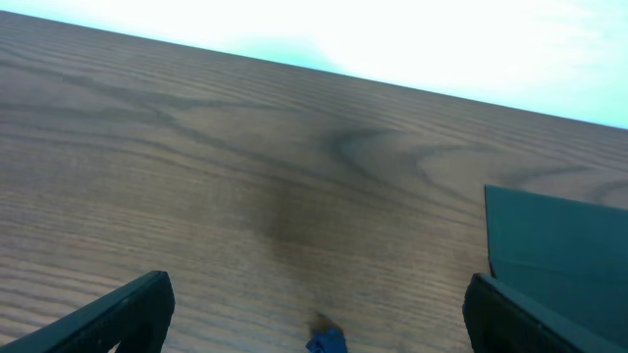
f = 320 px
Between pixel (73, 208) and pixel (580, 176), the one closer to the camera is pixel (73, 208).
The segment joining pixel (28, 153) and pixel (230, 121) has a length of 0.20 meters.
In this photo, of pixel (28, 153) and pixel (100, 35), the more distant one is pixel (100, 35).
